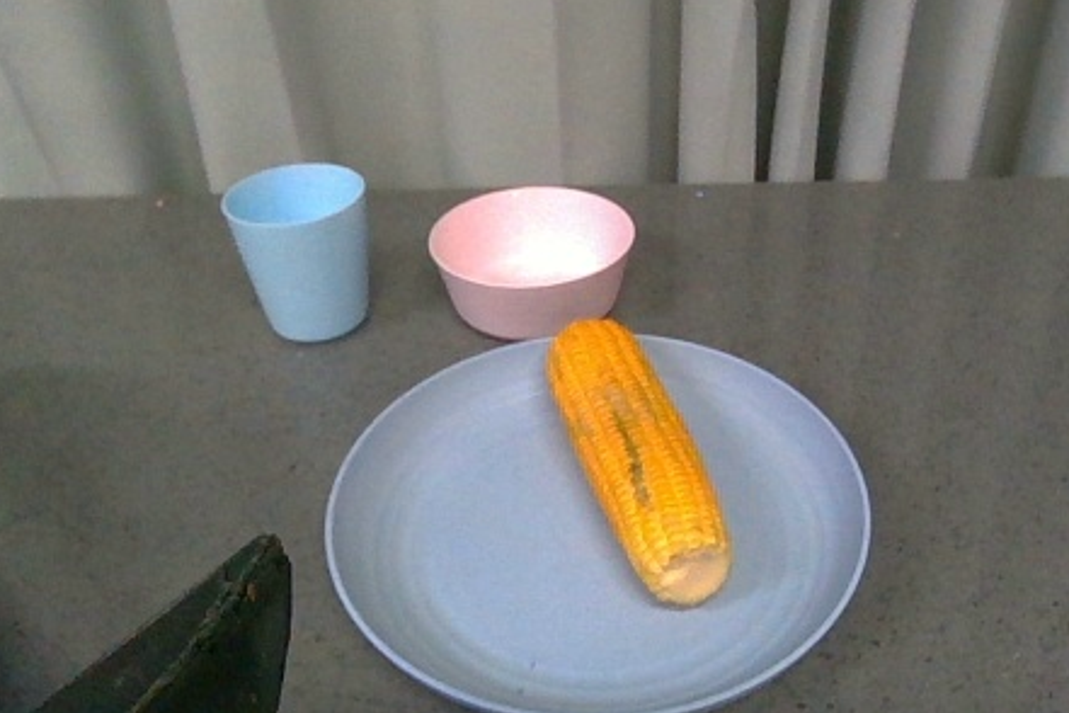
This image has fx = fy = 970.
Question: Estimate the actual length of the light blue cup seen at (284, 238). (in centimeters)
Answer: Approx. 10.0 cm

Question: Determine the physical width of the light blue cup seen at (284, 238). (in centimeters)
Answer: Approx. 6.5 cm

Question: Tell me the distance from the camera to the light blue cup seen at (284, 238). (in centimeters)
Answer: Approx. 49.7 cm

